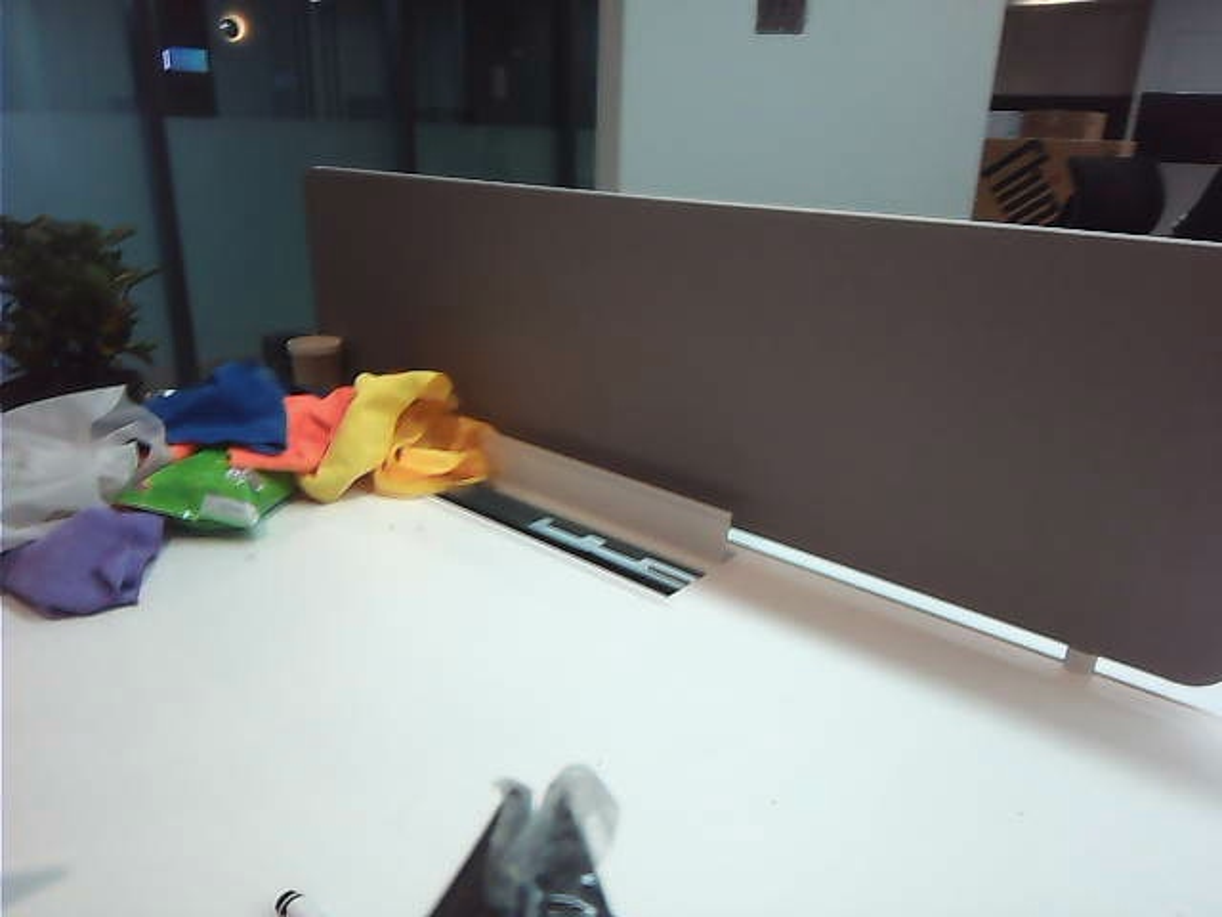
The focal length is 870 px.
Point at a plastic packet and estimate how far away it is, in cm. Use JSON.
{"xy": [205, 495], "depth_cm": 89.3}
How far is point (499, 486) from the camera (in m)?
1.055
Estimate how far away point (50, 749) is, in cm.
59.1
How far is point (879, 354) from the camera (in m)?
0.743
